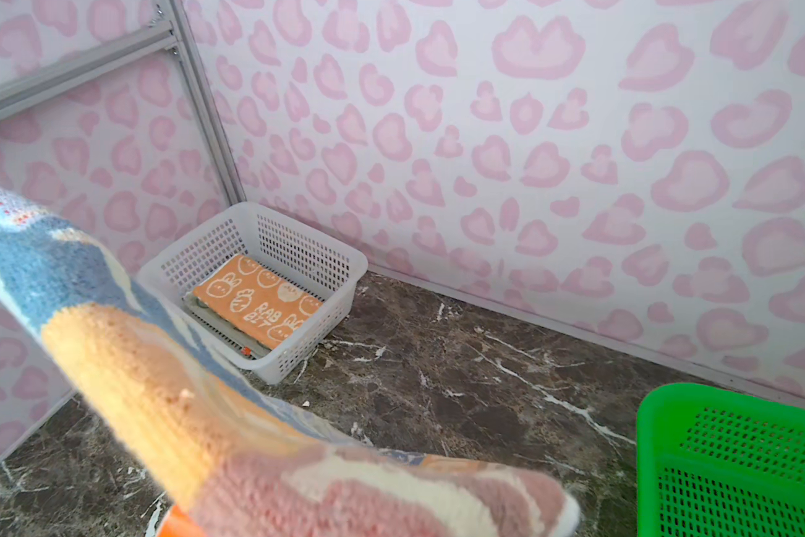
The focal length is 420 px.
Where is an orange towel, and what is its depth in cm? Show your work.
Pixel: (243, 291)
Edge pixels: (238, 328), (272, 273)
Size in the image = √((272 − 238)² + (328 − 273)²) = 65 px
True size ≈ 12.0 cm
Depth = focal length × true size / size in the image = 420 × 12.0 / 65 = 77.5 cm
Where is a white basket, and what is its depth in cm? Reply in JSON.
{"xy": [314, 260], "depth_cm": 76.7}
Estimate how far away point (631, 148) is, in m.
0.49
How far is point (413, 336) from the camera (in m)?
0.69
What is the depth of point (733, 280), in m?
0.52
